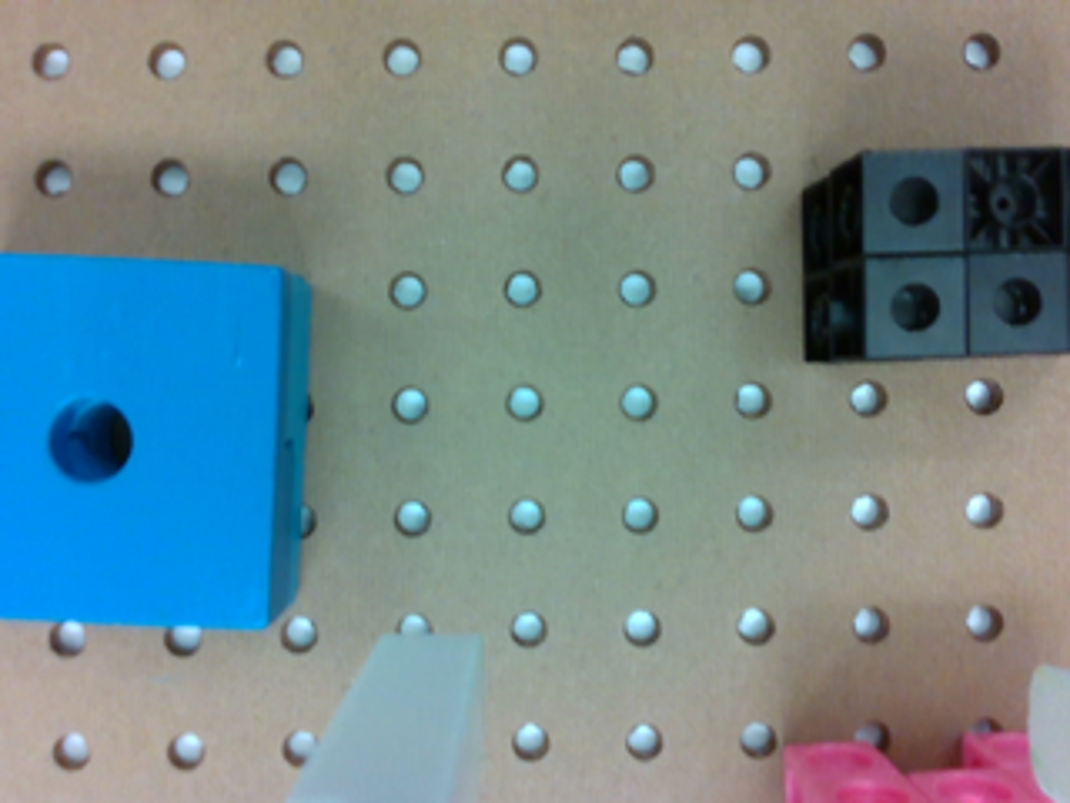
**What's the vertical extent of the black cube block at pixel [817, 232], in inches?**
Its top is 0.6 in up.

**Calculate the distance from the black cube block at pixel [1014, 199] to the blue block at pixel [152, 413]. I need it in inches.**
It comes to 6.3 in.

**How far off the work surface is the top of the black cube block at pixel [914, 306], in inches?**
It reaches 1.5 in.

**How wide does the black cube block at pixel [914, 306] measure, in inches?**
The black cube block at pixel [914, 306]: about 0.7 in.

